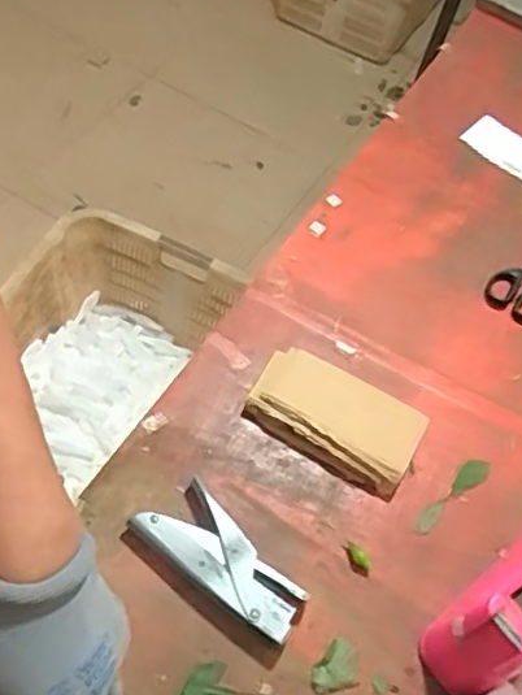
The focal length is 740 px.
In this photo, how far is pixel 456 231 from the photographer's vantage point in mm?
862

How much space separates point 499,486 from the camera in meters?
0.696

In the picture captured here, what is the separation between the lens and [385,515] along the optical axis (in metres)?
0.659

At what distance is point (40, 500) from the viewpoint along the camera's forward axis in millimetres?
360

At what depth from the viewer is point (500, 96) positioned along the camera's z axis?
3.143ft

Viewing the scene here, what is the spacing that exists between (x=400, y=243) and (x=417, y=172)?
0.366ft

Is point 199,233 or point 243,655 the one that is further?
point 199,233

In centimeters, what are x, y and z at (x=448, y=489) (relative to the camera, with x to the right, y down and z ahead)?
(17.0, 13.0, 68.5)

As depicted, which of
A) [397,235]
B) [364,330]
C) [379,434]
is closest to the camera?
[379,434]

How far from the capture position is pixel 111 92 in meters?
2.030

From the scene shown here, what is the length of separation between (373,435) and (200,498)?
16.4 cm

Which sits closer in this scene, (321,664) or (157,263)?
(321,664)

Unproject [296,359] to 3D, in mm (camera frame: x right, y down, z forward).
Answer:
(34, 12, 714)

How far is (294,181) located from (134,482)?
1.467m

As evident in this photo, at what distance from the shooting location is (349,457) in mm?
662

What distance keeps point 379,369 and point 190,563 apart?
284 mm

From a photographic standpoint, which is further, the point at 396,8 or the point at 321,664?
the point at 396,8

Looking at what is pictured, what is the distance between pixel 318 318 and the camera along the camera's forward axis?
0.769m

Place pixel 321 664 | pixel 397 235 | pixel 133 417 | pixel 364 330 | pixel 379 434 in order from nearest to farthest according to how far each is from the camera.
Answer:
pixel 321 664
pixel 379 434
pixel 364 330
pixel 397 235
pixel 133 417

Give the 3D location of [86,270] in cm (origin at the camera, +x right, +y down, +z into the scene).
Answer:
(-36.6, -16.0, 153.4)

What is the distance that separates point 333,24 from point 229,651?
1.936 m

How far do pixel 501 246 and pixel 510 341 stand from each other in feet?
0.408

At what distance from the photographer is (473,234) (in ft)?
2.830
